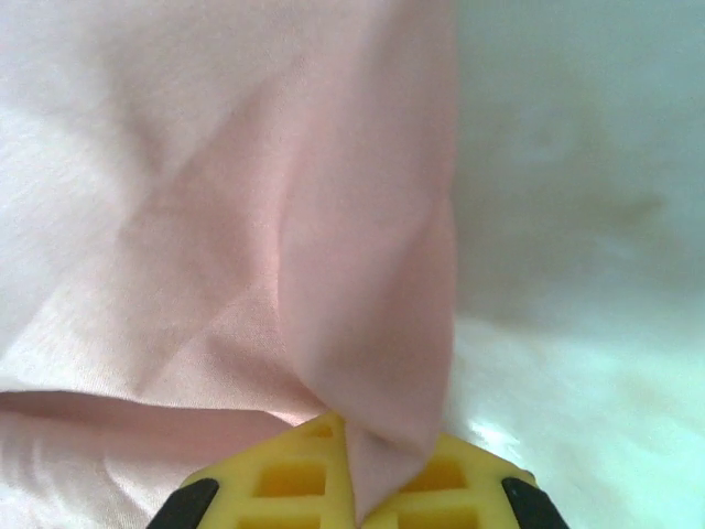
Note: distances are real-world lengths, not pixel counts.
The spot at pixel (84, 451) and the spot at pixel (257, 489) sit about 10.8 cm from each other.
When the spot at pixel (84, 451) and the spot at pixel (292, 47) are compared by distance to the camera, the closer is the spot at pixel (292, 47).
The camera's distance to the spot at pixel (160, 41) comes out to 12.0 cm.
The spot at pixel (339, 107) lies at roughly 11.0 cm from the camera.
The spot at pixel (452, 398) appears at a camera distance of 12.6 cm.
In this photo, of the spot at pixel (42, 256) and the spot at pixel (257, 489), the more distant one is the spot at pixel (42, 256).
